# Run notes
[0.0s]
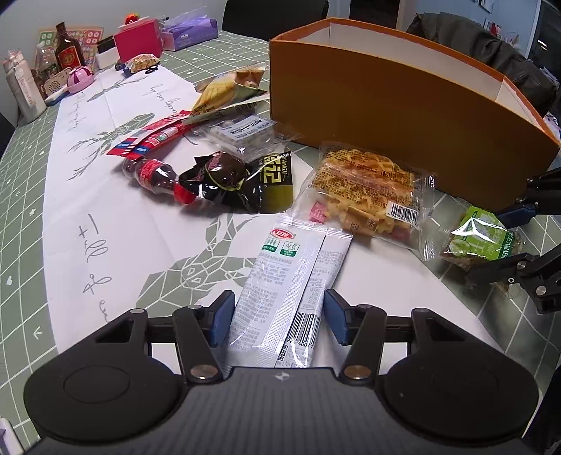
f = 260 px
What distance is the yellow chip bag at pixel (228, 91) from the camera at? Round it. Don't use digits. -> Twenty-six centimetres
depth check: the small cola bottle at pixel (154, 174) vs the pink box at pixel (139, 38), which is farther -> The pink box
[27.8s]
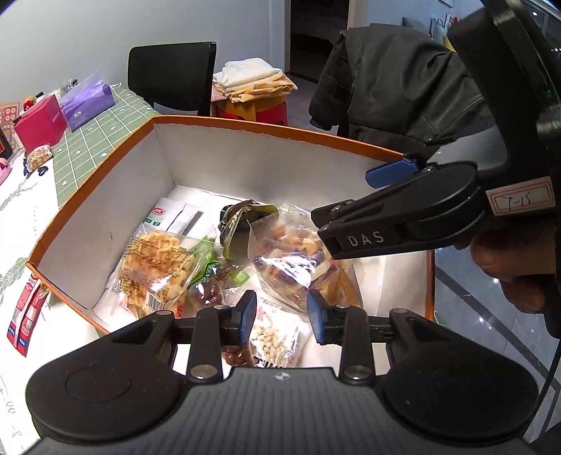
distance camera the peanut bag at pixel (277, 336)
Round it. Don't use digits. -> Twenty centimetres
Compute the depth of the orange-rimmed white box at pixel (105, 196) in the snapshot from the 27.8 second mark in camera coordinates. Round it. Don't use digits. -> Twenty-three centimetres
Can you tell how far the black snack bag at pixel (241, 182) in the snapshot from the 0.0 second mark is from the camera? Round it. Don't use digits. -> Twenty-two centimetres
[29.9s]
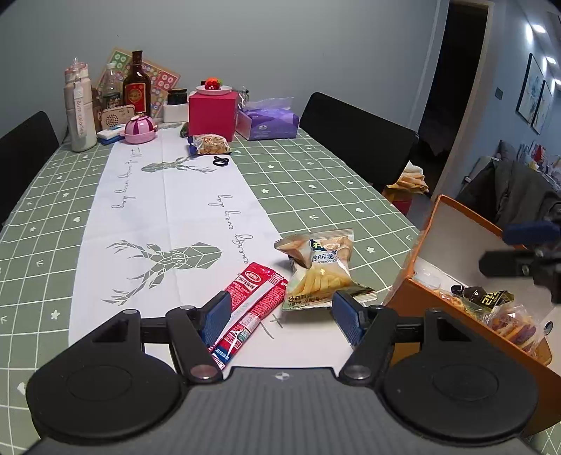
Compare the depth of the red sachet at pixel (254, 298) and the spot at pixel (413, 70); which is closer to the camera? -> The red sachet at pixel (254, 298)
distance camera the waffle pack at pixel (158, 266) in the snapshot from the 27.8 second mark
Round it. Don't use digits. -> Twenty-one centimetres
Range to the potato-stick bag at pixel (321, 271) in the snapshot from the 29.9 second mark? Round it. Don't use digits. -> Twenty-seven centimetres
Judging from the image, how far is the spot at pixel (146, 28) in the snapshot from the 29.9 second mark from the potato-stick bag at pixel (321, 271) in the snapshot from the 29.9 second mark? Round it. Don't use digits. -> Ninety centimetres
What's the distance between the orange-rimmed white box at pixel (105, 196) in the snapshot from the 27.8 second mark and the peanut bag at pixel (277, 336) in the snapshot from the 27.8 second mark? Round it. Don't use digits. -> Twenty-two centimetres
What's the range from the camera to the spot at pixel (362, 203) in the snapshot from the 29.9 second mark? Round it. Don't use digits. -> Fifty centimetres
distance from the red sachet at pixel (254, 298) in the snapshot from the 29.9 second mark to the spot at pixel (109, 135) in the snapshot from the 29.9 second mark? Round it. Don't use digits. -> Sixty-four centimetres
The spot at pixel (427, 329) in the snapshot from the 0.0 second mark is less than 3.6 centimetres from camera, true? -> Nope
